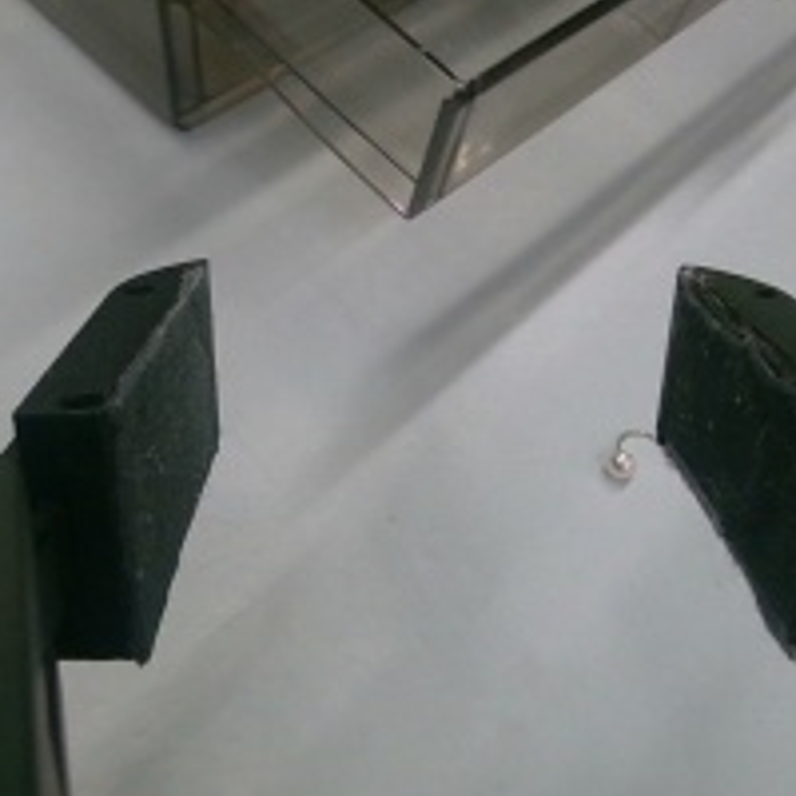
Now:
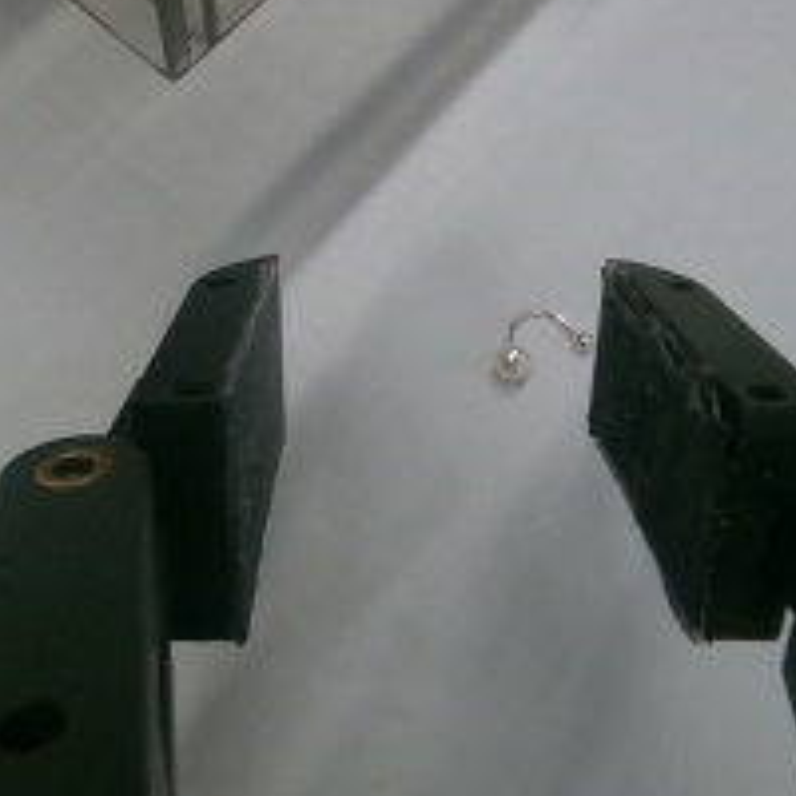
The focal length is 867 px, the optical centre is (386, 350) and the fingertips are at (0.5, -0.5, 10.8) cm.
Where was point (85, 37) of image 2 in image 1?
[322, 187]
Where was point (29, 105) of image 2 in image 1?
[264, 235]
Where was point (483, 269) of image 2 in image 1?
[597, 395]
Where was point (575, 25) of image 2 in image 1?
[670, 231]
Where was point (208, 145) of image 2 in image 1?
[393, 280]
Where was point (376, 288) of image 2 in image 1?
[513, 399]
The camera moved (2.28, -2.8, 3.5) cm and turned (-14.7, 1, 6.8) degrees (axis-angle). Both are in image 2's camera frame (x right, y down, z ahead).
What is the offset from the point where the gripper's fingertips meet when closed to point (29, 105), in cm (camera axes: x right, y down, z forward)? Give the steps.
In image 1: (264, 235)
Lens distortion: small
Corrected for the turn = (264, 235) rotated by (14.7, -1, -6.8) degrees = (212, 13)
Disparity in x = 212 - 29 = 183 px
Pixels from centre = 212 - 386 = -174 px
Depth = (focal length × move right - pixels from centre × move ahead) / disparity = (867 × 2.28 - (-174) × 3.5) / 183 = (1976.76 - (-609)) / 183 = 2585.76 / 183 = 14.1 cm
Right of the camera = (x - centre x) × depth / focal length = (29 - 386) × 14.1 / 867 = -5.8 cm
Down from the camera = (y - centre y) × depth / focal length = (105 - 350) × 14.1 / 867 = -4.0 cm
From the fingertips = (right, down, depth) - fingertips = (-5.8, -4.0, 14.1) - (0.5, -0.5, 10.8) = (-6.3, -3.5, 3.3) cm
Is that point where the fingertips would close? no
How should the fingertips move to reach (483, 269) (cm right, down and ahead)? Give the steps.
In image 1: (597, 395)
Lens distortion: small
Corrected for the turn = (597, 395) rotated by (14.7, -1, -6.8) degrees = (576, 146)
Disparity in y = 146 - 269 = -123 px
Pixels from centre = 146 - 350 = -204 px
Depth = (focal length × move down - pixels from centre × move ahead) / disparity = (867 × (-2.8) - (-204) × 3.5) / (-123) = (-2427.6 - (-714)) / (-123) = -1713.6 / (-123) = 13.9 cm
Right of the camera = (x - centre x) × depth / focal length = (483 - 386) × 13.9 / 867 = 1.6 cm
Down from the camera = (y - centre y) × depth / focal length = (269 - 350) × 13.9 / 867 = -1.3 cm
From the fingertips = (right, down, depth) - fingertips = (1.6, -1.3, 13.9) - (0.5, -0.5, 10.8) = (1.1, -0.8, 3.1) cm
Is that point where the fingertips would close? no
